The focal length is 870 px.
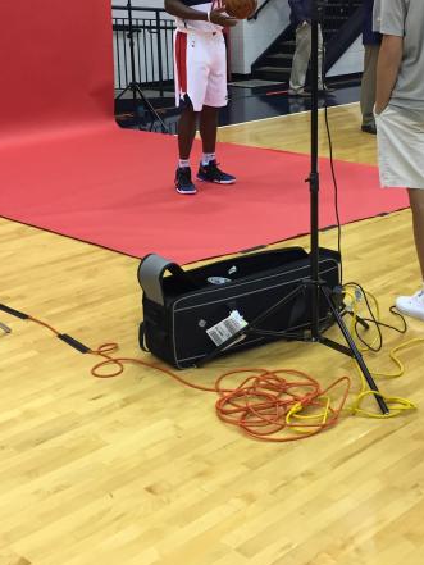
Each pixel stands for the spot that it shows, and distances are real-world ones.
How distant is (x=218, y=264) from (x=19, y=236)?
5.70ft

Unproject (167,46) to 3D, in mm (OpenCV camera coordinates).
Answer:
(-555, -2900, 10539)

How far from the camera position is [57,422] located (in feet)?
9.13

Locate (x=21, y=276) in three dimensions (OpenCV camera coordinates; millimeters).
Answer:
(-886, -33, 4089)

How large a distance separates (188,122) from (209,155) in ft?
1.38

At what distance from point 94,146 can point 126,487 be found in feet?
15.9

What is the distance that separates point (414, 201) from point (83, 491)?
1573mm

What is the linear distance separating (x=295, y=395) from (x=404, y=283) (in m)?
1.17

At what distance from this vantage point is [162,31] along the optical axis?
34.9 feet

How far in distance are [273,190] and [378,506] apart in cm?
325

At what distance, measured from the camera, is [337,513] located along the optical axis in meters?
2.27

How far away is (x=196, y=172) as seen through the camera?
19.5 feet

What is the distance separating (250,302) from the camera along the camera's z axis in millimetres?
3152

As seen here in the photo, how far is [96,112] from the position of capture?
7641 millimetres

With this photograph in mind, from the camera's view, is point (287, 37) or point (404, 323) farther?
point (287, 37)

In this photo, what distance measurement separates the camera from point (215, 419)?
9.07ft

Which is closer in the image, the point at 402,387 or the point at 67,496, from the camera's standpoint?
the point at 67,496

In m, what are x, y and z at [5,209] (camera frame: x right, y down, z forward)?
(-1.23, -0.44, 5.20)

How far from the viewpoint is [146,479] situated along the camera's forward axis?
245cm

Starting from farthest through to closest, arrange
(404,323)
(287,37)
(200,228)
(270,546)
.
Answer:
(287,37), (200,228), (404,323), (270,546)

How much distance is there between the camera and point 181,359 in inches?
122

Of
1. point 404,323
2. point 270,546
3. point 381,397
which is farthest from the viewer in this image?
point 404,323
